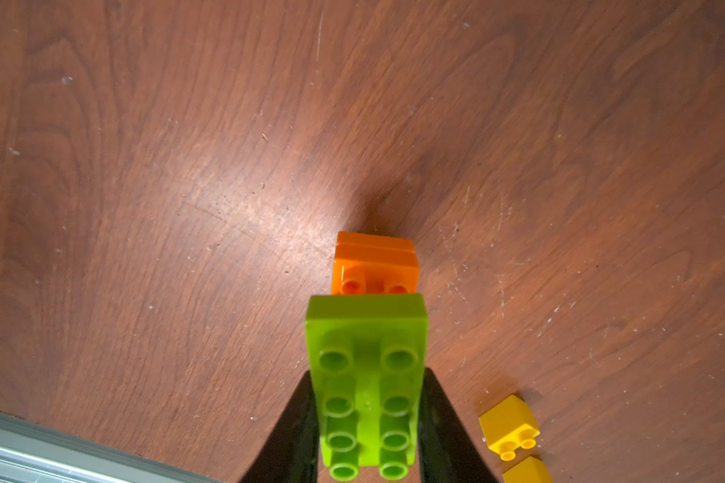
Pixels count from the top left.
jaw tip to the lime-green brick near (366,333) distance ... 1.2 inches
